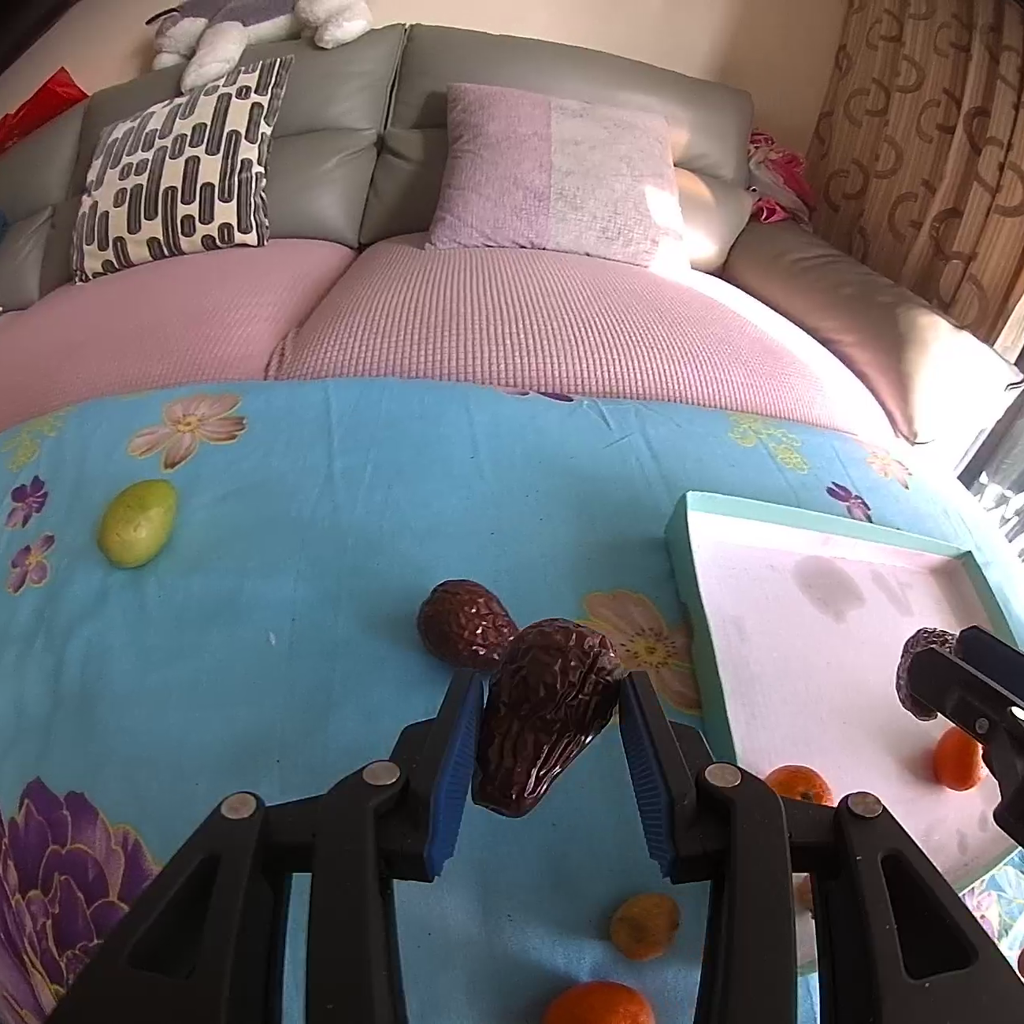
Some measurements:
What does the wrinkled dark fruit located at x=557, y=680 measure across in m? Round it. 0.03 meters
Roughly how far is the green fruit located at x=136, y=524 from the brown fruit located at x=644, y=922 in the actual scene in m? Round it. 0.27 meters
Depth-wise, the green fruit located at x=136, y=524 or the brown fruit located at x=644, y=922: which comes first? the brown fruit
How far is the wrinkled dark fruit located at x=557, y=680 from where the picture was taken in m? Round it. 0.11 meters
